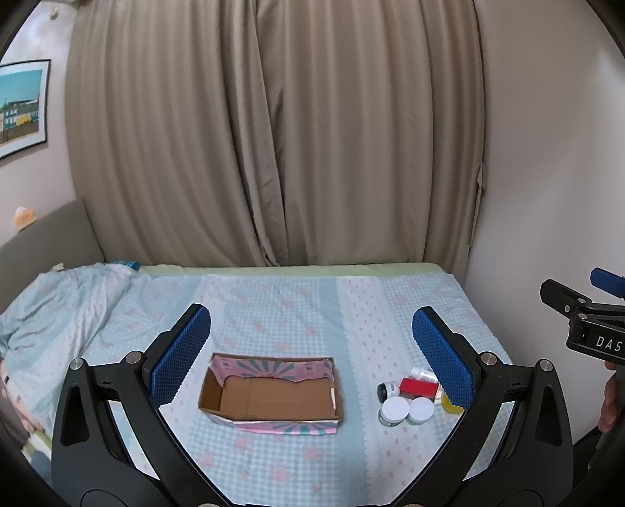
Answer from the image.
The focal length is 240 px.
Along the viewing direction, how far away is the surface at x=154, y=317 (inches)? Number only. 30.0
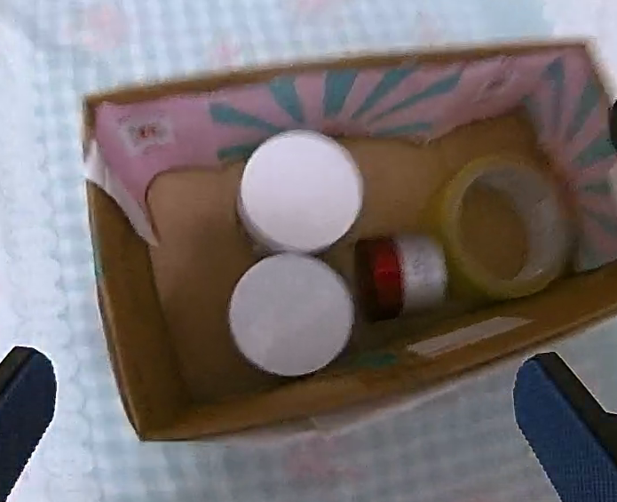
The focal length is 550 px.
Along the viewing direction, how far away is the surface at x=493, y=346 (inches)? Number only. 10.5
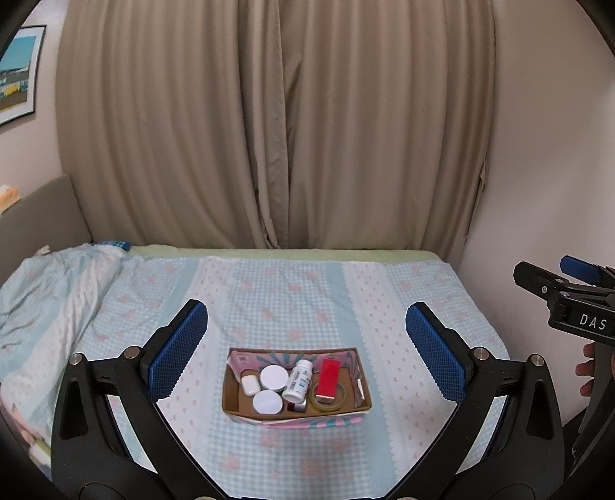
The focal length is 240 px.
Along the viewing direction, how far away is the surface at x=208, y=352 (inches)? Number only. 22.7
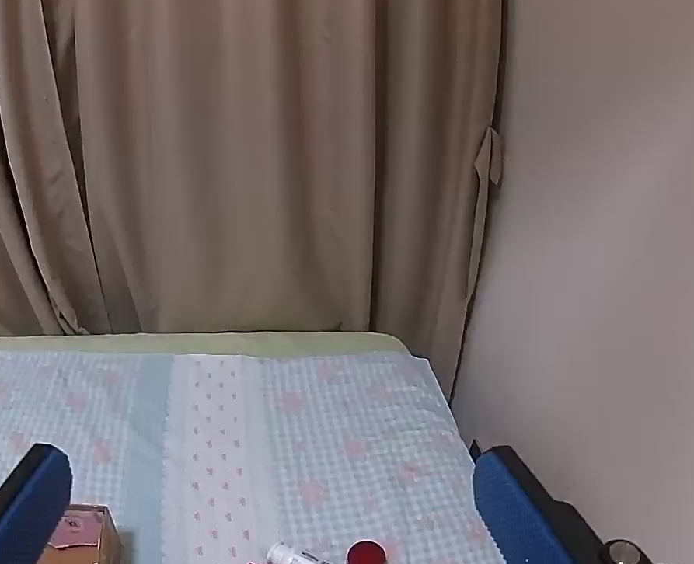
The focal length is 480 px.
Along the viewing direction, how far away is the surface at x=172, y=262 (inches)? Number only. 36.9
